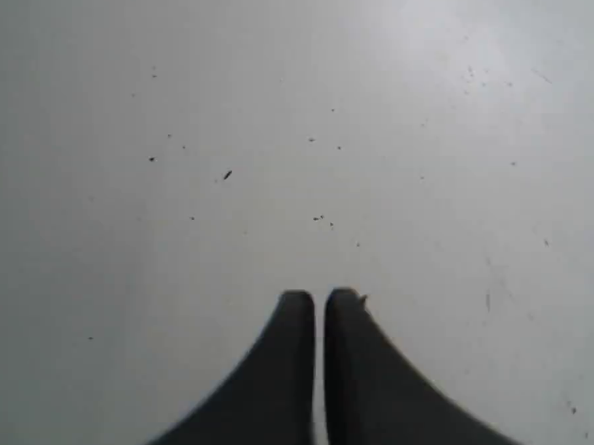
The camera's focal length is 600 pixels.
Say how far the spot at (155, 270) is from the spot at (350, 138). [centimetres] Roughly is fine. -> Around 9 centimetres, point to point.
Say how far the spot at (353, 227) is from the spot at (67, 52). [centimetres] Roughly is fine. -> Around 13 centimetres, point to point.
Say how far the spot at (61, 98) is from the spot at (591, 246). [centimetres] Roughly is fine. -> Around 22 centimetres, point to point.
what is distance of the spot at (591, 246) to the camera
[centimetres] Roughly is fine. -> The spot at (591, 246) sits about 24 centimetres away.
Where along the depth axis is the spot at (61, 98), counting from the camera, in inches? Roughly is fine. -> Its depth is about 9 inches.
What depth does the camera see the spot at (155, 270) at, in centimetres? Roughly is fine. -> Its depth is about 23 centimetres.
